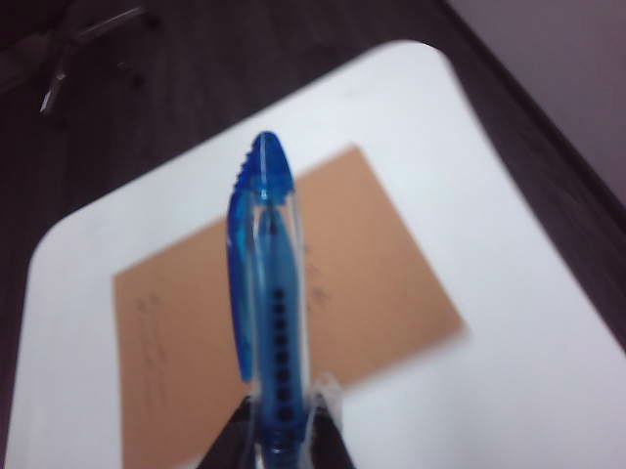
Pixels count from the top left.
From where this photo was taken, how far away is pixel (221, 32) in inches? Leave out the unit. 77.6
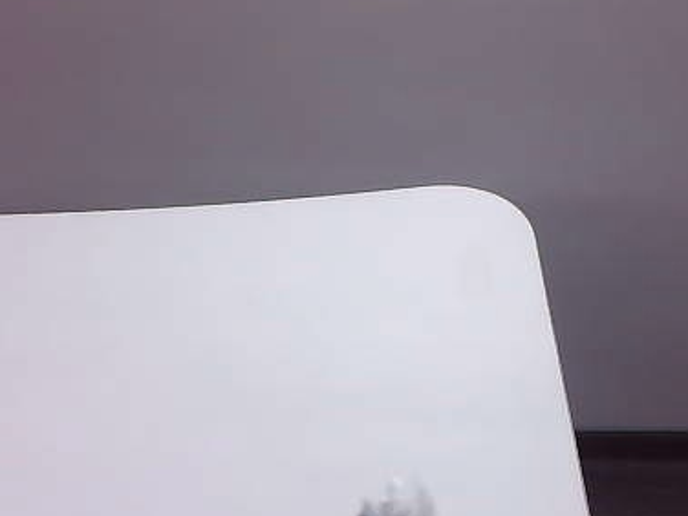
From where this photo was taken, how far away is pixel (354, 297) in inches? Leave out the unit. 16.8
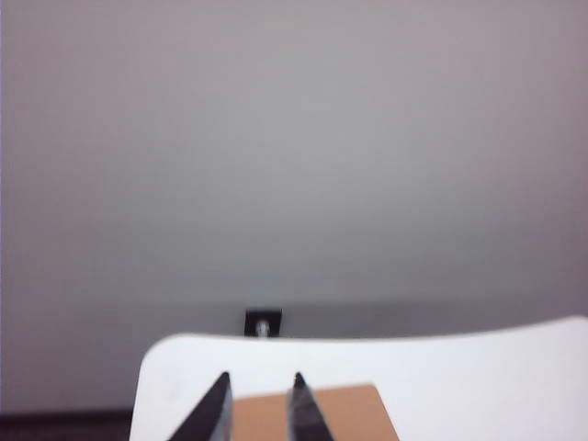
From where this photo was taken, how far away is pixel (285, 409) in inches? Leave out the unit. 18.7
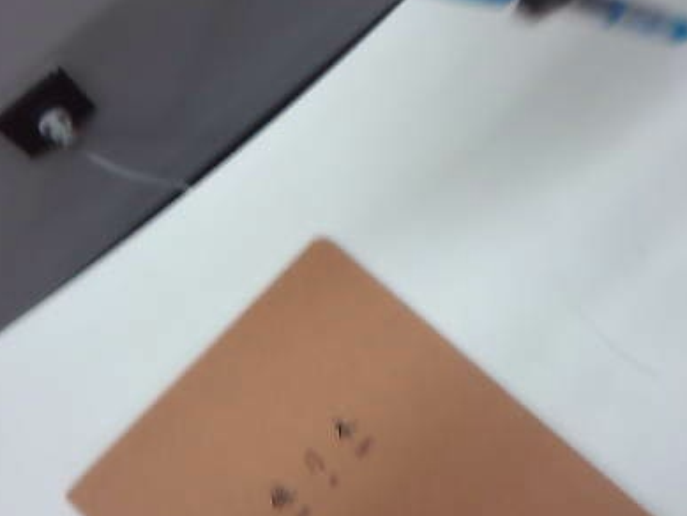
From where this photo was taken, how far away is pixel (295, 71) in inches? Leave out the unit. 42.6
